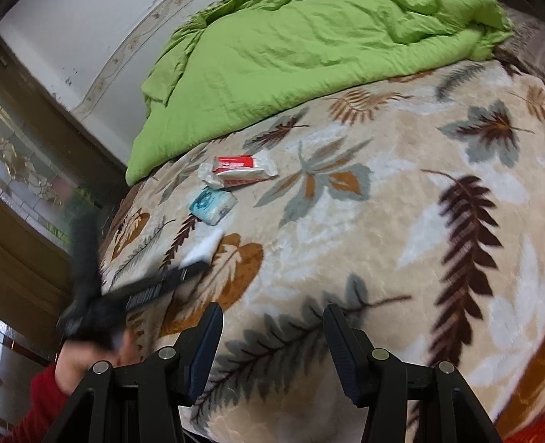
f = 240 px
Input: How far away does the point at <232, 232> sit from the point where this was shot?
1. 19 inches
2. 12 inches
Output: 2
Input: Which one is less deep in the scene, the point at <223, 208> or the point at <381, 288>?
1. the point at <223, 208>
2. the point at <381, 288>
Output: 2
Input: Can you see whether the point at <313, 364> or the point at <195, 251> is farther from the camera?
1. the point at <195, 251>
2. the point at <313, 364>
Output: 1
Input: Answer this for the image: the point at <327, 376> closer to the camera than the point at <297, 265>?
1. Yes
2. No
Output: 1
